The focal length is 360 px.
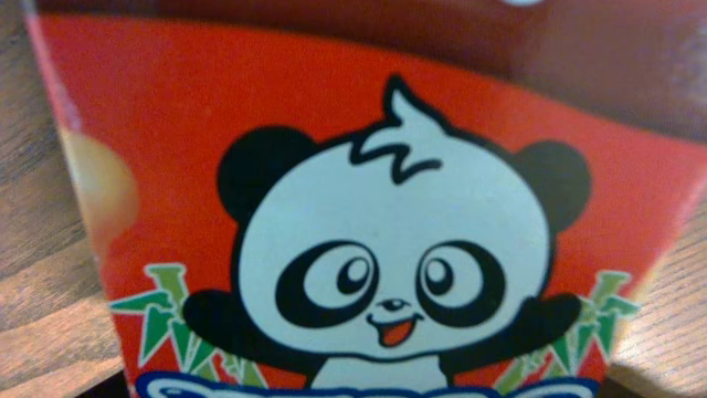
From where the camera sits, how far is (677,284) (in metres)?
0.101

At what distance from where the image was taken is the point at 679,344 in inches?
4.46

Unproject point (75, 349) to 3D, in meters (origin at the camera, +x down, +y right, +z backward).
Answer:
(0.043, -0.078, -0.100)

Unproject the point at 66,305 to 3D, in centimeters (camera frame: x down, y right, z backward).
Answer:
(2.8, -7.4, -9.3)

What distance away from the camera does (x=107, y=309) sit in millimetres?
93

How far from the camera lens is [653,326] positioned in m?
0.109

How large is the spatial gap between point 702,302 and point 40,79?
0.579 ft

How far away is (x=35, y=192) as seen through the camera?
79 millimetres

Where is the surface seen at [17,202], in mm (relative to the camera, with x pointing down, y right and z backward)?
(1, -75, -79)

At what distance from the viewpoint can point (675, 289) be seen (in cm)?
10.2

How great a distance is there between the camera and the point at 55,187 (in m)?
0.078

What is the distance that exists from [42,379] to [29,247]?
4.8 centimetres

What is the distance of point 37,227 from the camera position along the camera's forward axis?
8.2 cm

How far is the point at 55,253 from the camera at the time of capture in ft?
0.281
